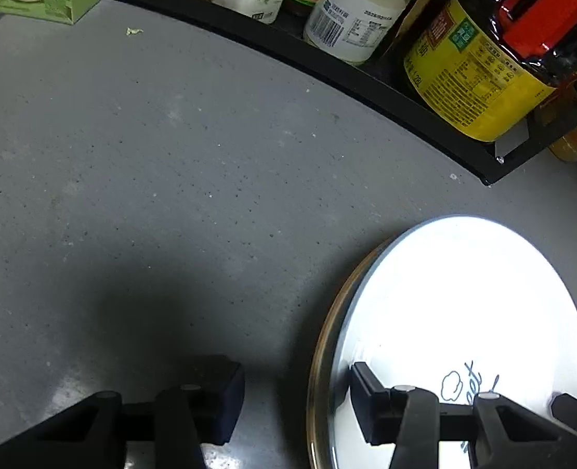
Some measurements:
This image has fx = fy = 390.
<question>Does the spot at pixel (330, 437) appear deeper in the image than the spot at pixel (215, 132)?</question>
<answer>No</answer>
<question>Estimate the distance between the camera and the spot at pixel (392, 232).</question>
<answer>~0.231 meters</answer>
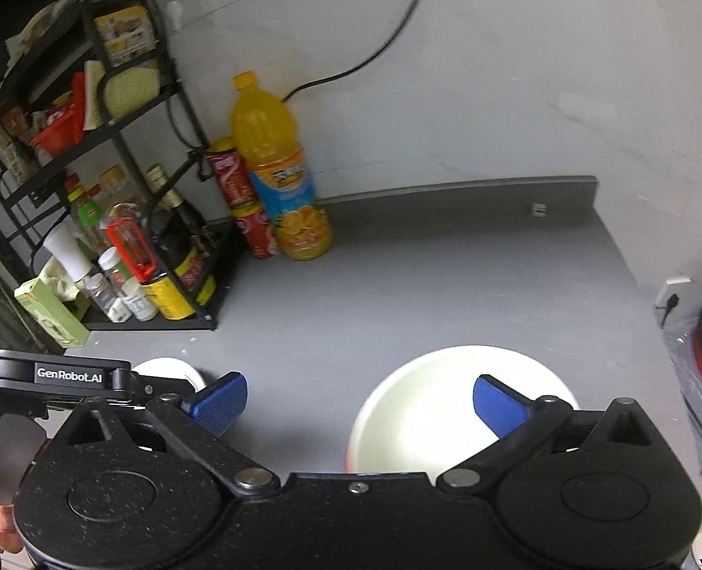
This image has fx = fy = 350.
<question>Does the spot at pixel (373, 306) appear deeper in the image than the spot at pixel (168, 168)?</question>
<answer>No</answer>
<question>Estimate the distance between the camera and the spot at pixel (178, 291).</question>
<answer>~0.432 meters</answer>
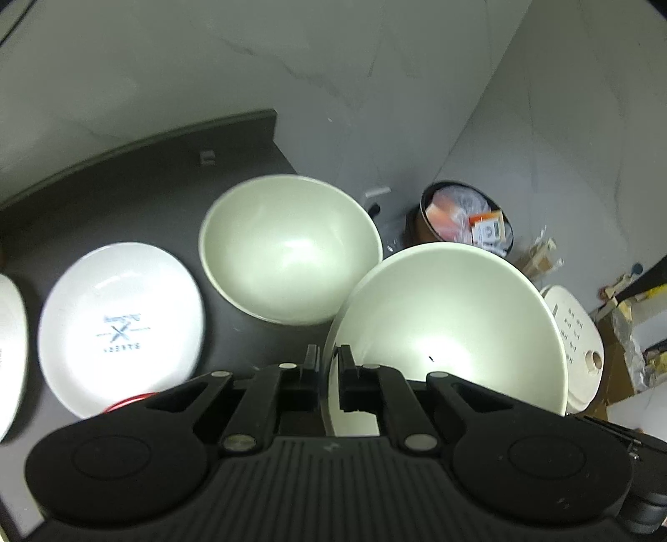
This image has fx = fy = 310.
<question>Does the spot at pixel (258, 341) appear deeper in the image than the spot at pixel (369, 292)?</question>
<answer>Yes</answer>
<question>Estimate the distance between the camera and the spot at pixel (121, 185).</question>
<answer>~0.324 meters</answer>
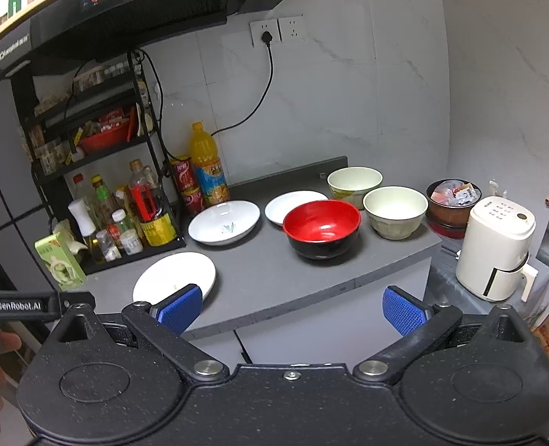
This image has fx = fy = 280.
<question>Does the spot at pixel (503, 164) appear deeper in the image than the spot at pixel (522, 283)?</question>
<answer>Yes</answer>
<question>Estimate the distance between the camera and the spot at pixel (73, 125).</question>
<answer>~0.637 meters</answer>
